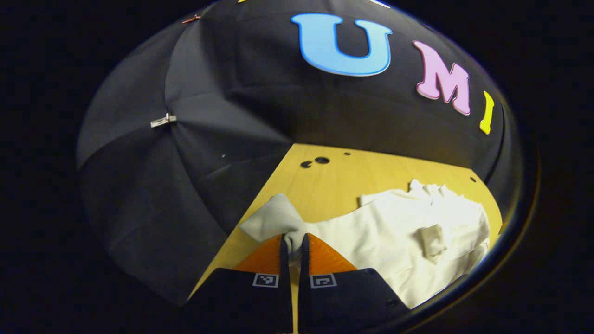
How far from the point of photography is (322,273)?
0.069 metres

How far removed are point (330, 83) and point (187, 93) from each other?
1.600ft

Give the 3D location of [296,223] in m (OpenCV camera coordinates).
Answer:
(0.000, 0.060, 0.141)

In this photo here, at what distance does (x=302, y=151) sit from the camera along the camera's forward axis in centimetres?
55.9

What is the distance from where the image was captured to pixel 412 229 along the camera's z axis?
243mm

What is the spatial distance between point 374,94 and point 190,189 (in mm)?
748

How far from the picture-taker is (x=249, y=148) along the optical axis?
22.05 inches

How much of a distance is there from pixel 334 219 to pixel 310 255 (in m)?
0.198

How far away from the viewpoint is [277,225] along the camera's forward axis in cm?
14.5

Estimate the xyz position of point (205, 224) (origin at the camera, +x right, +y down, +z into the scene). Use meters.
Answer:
(-0.367, 0.246, 0.483)

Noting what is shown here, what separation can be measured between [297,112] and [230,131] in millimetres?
257

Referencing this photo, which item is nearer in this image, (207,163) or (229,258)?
(229,258)

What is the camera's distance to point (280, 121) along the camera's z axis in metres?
0.530

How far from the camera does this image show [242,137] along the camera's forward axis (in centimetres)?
52.8

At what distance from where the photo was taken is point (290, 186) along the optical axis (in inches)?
15.27

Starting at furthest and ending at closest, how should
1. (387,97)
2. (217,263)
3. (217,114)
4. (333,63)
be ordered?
(217,114) → (387,97) → (333,63) → (217,263)

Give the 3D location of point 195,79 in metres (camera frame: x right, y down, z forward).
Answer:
(-0.352, -0.364, 0.329)

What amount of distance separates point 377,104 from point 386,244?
1.550ft

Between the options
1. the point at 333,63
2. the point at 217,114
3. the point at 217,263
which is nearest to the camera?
the point at 217,263

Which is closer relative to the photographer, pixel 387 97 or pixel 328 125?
pixel 387 97

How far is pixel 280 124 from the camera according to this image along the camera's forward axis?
21.26 inches

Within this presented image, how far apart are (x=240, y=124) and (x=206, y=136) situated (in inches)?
5.41

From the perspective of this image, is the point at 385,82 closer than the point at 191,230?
Yes
